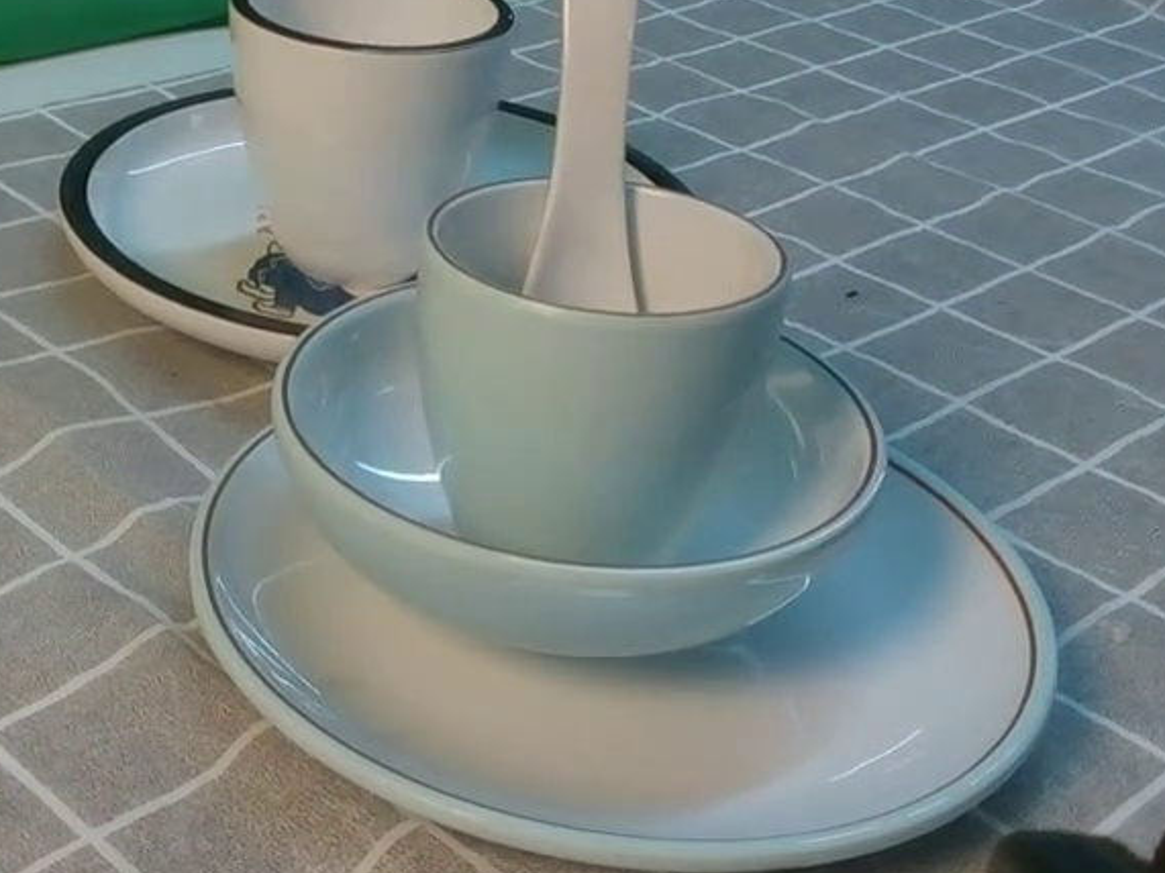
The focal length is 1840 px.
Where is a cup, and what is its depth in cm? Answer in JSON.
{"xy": [370, 45], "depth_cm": 52.6}
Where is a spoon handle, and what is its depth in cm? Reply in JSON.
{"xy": [586, 266], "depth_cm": 39.2}
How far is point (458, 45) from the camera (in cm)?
48.2
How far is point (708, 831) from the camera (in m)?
0.349
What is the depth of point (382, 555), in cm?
35.4
